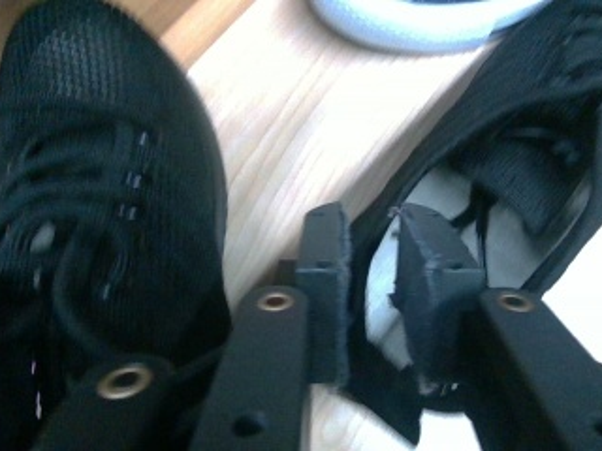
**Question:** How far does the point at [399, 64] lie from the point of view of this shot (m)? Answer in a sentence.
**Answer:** The camera sees the point at [399, 64] at a depth of 0.24 m.

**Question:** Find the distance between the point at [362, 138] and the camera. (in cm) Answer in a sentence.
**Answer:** Looking through the camera, the point at [362, 138] is about 23 cm away.

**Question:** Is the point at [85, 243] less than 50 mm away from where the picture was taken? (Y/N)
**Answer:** N.

